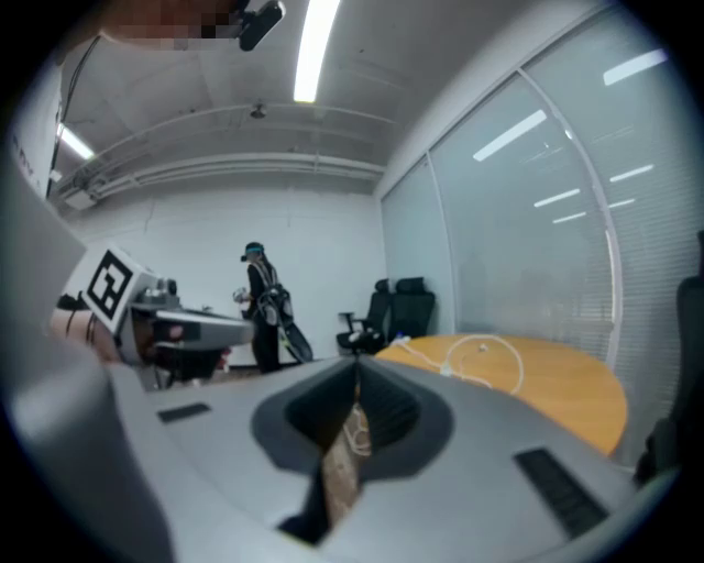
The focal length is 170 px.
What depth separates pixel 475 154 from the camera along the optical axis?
0.873 meters

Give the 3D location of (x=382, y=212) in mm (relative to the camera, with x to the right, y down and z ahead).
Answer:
(389, -942, 2323)

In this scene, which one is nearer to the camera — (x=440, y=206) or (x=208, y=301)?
(x=440, y=206)

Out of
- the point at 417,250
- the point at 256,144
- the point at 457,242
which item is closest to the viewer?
the point at 457,242

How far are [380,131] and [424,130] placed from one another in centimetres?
115.8

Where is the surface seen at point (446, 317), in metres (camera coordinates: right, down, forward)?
(0.781, 0.350, 1.308)

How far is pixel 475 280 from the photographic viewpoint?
1028 mm

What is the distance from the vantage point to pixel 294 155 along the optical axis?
5.531 feet

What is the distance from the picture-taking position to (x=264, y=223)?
2094mm

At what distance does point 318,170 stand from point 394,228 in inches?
49.92

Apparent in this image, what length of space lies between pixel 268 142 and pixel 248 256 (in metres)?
2.036

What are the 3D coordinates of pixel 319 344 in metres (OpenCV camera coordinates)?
(-0.500, 0.940, 2.165)

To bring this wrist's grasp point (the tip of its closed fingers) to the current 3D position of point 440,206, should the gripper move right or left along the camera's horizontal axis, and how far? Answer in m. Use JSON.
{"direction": "right", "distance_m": 0.741}

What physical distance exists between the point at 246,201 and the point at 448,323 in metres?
2.916

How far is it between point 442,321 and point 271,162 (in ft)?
8.625

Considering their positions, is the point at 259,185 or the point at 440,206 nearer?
the point at 440,206

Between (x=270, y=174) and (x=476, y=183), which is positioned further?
(x=270, y=174)

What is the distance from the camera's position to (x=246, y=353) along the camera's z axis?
1891mm

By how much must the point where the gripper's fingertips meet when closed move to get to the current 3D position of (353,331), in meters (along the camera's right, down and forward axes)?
(-0.022, 0.712, 2.136)

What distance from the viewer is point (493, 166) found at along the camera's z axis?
2.539ft

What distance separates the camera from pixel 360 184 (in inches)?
99.91

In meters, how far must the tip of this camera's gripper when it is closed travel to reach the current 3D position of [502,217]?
1.220

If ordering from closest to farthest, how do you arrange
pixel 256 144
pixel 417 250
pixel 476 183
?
1. pixel 476 183
2. pixel 417 250
3. pixel 256 144

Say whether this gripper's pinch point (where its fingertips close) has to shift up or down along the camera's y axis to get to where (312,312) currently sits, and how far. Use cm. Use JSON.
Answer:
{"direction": "down", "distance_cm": 43.5}

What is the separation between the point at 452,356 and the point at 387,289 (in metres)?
1.509

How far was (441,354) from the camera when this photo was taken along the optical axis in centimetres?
69.0

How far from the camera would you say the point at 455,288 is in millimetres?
1201
